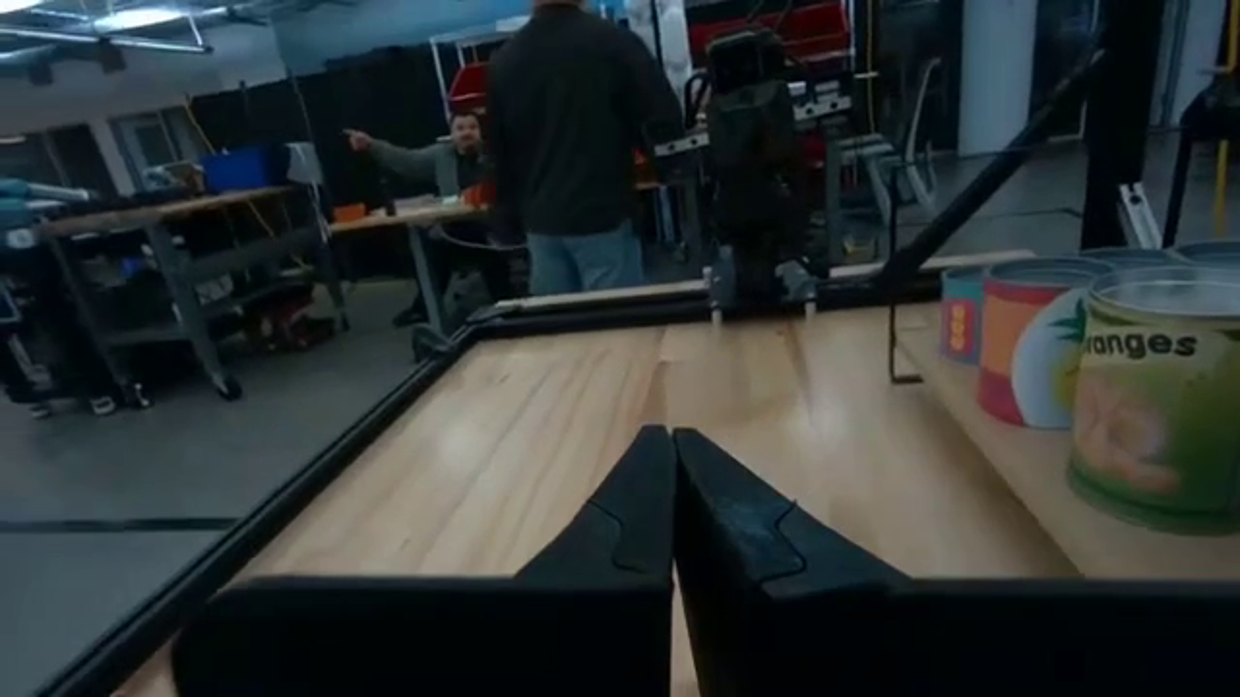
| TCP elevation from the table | 18.5 cm |
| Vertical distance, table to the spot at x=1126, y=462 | 7.0 cm |
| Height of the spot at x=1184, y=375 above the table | 11.7 cm |
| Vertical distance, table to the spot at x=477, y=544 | 0.0 cm |
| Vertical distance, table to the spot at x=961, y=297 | 9.1 cm |
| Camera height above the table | 24.2 cm |
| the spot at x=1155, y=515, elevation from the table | 4.9 cm |
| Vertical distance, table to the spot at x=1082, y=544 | 4.1 cm |
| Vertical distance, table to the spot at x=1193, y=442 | 8.6 cm |
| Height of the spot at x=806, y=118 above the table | 22.0 cm |
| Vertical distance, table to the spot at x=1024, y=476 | 4.0 cm |
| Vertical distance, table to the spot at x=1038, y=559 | 0.0 cm |
